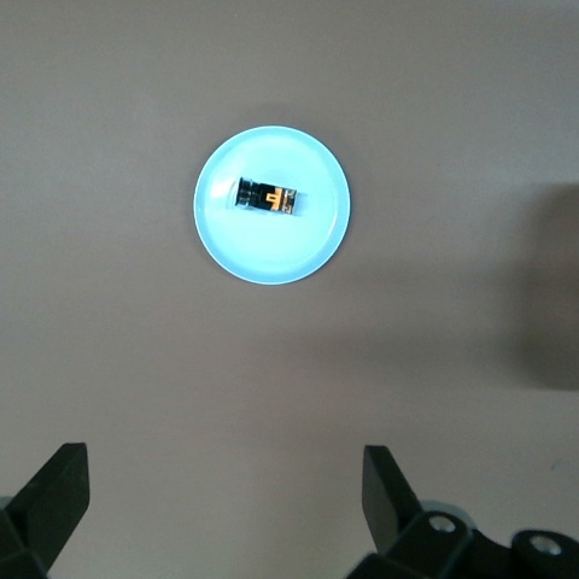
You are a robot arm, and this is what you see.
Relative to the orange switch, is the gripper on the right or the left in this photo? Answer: Left
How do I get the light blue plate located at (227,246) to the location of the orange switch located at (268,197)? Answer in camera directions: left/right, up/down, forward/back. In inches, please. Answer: Right by 1.9 in, up by 2.0 in, back by 1.7 in
